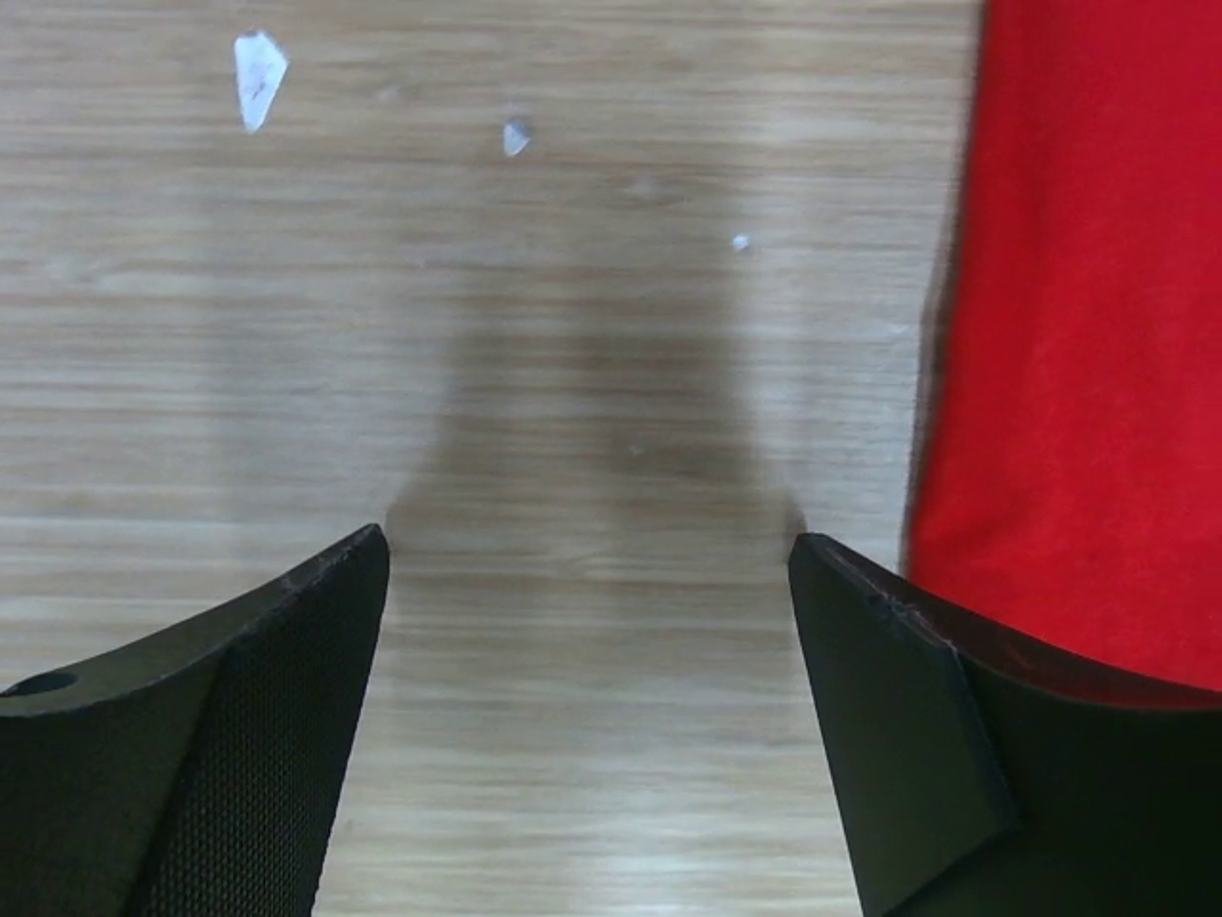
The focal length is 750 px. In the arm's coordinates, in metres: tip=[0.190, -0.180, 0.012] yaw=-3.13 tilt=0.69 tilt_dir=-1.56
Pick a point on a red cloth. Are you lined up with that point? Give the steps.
Red cloth: pixel (1066, 514)
Where the gripper would land if lowered straight down: (596, 548)
Error right in the picture ≈ 0.094 m
Error up in the picture ≈ 0.009 m
Picture right, in the arm's axes = (cos(yaw), sin(yaw)) = (cos(-3.13), sin(-3.13)) = (-1.000, -0.012)
Picture up, in the arm's axes = (-sin(yaw), cos(yaw)) = (0.012, -1.000)
Move = error right × picture right + error up × picture up = 0.094 × (-1.000, -0.012) + 0.009 × (0.012, -1.000) = (-0.094, -0.010) m
Goal = tip + move = (0.190, -0.180) + (-0.094, -0.010) = (0.096, -0.190) m
Length of the move = √((-0.094)² + (-0.010)²) = 0.095 m
Lined up (within 0.02 m)? 0.095 ≥ 0.02, so no
